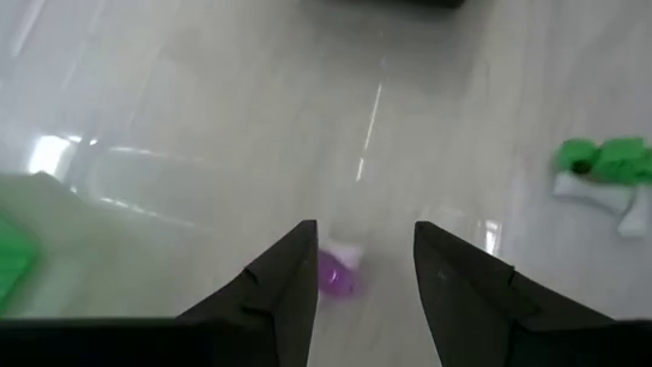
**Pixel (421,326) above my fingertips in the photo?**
no

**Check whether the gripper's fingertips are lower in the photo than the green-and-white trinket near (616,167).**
yes

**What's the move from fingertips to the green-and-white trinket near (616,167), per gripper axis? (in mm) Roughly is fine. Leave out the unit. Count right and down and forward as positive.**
(90, -10, 32)

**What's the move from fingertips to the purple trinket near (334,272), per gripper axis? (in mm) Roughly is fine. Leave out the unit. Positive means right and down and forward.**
(-9, 34, 32)

